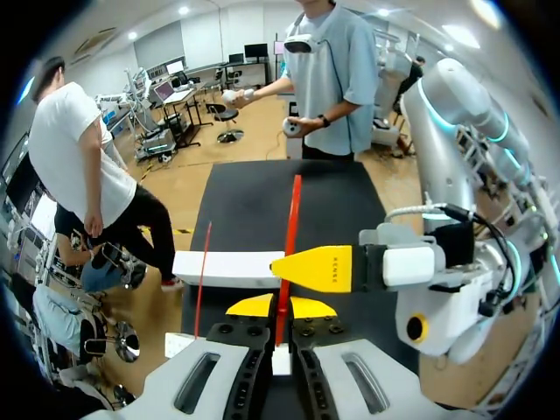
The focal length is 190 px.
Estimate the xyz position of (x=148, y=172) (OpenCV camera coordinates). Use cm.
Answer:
(-180.8, -57.7, 194.5)

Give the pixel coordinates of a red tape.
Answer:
[293,223]

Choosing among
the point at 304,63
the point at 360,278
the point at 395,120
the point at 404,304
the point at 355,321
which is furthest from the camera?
the point at 395,120

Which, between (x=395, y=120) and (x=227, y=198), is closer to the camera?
(x=227, y=198)

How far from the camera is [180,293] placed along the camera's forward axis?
1.16 m

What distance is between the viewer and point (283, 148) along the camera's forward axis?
2135mm

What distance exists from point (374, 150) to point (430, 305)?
2584 millimetres

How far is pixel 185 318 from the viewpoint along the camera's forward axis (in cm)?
41.0

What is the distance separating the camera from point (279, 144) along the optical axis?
7.153 feet

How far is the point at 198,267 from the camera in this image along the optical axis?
0.39m

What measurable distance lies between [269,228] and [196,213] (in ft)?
4.12

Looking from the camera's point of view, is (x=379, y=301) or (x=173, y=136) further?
(x=173, y=136)

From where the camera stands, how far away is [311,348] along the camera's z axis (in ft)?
0.17

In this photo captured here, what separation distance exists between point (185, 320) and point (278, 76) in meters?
4.81

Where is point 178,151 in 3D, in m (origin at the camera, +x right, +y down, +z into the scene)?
(-1.457, -0.892, 2.173)

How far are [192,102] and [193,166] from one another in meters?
2.14

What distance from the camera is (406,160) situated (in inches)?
84.93

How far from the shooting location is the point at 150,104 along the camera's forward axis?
1791 mm
